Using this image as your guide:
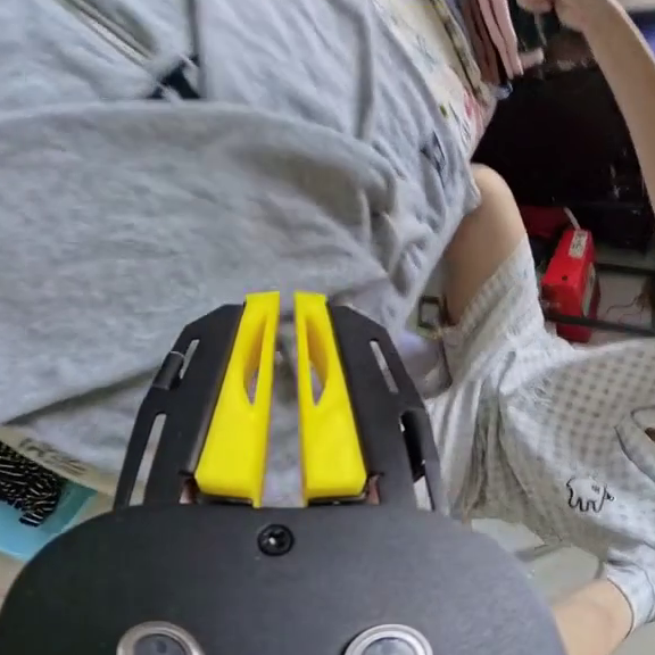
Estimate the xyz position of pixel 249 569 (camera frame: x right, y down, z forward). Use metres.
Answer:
(-0.012, 0.041, 0.045)

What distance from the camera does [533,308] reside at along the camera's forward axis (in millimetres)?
503

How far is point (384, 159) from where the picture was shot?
0.317m

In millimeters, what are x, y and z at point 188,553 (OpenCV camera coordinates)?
(-23, 40, 45)

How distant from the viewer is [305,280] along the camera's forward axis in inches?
11.18

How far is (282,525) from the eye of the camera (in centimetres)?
5.2

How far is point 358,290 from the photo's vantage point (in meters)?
0.326

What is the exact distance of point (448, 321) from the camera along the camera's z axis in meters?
0.617

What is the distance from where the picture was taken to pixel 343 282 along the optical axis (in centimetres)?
30.8

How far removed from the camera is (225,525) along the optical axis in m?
0.050

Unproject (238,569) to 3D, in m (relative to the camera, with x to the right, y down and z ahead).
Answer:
(-0.013, 0.041, 0.044)

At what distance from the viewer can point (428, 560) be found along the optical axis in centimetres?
4.9
